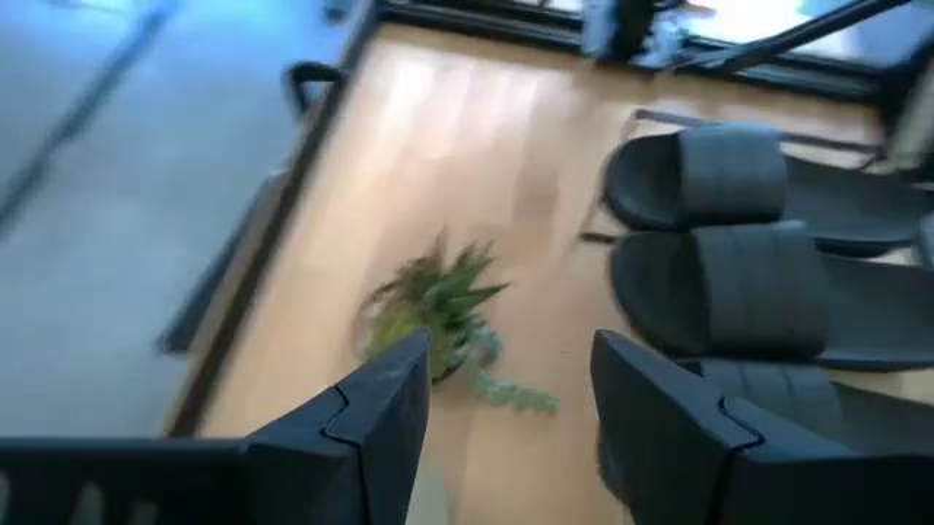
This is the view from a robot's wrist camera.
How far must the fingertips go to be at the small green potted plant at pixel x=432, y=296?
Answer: 0.286 metres
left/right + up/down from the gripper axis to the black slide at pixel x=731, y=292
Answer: 0.146 metres to the right, 0.055 metres down
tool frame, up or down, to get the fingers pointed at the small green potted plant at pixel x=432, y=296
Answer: down
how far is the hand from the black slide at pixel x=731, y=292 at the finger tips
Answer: 0.227 metres
